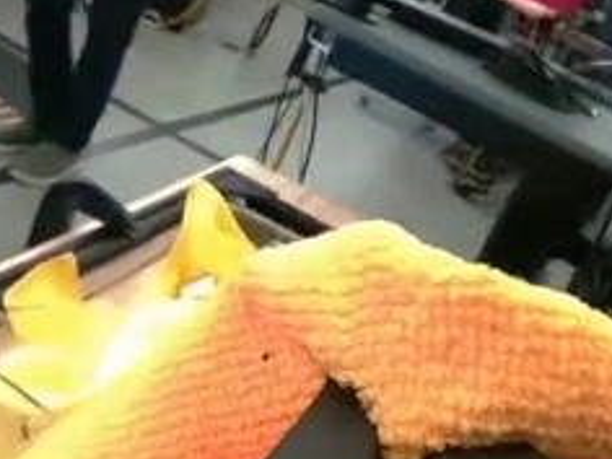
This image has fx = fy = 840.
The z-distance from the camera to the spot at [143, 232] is 67 cm.
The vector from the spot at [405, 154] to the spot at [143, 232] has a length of 334 cm.
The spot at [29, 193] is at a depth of 250 cm.
